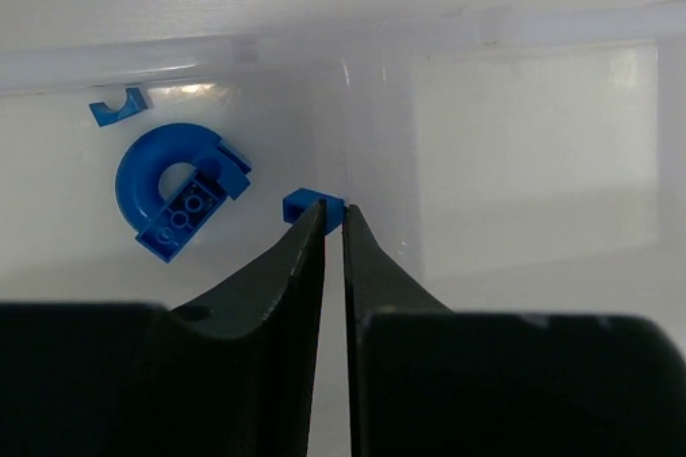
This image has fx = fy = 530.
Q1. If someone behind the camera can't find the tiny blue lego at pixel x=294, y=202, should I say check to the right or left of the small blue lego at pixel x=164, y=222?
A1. Right

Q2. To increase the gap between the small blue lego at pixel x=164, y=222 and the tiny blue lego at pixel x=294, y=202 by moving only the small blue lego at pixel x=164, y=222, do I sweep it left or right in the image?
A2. Left

